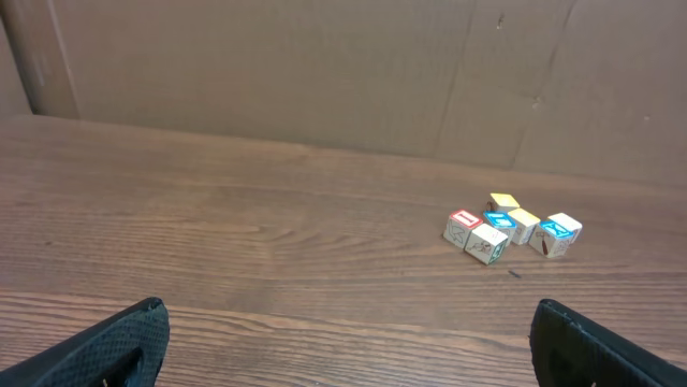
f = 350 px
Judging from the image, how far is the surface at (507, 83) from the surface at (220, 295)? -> That's roughly 51.9 centimeters.
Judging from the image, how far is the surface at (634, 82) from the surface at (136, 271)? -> That's roughly 74.2 centimeters.
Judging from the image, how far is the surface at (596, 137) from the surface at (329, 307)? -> That's roughly 57.1 centimeters.
